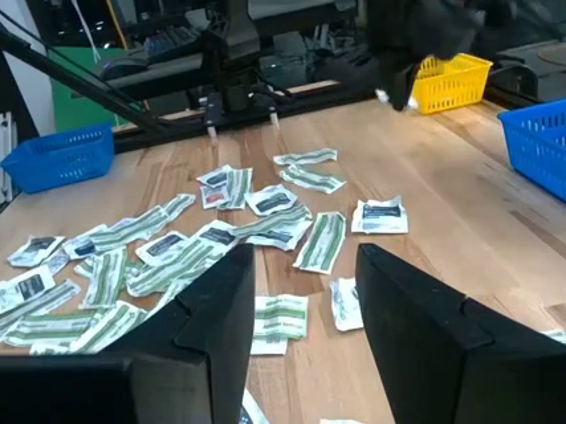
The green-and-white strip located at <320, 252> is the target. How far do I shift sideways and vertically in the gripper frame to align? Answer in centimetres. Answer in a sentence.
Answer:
The sideways and vertical offset from the gripper's axis to the green-and-white strip located at <320, 252> is 3.4 centimetres to the right and 13.0 centimetres down.
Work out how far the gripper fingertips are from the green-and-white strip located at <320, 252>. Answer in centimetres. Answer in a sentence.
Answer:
The gap between the jaw tips and the green-and-white strip located at <320, 252> is about 27.3 centimetres.
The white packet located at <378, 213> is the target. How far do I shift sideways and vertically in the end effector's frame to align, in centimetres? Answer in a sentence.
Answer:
In the gripper's own frame, pointing the fingers straight at the white packet located at <378, 213> calls for a shift of 9.4 centimetres to the right and 11.3 centimetres down.
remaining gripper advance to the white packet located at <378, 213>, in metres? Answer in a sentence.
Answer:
In the gripper's forward direction, the gap from the tips to the white packet located at <378, 213> measures 0.282 metres.
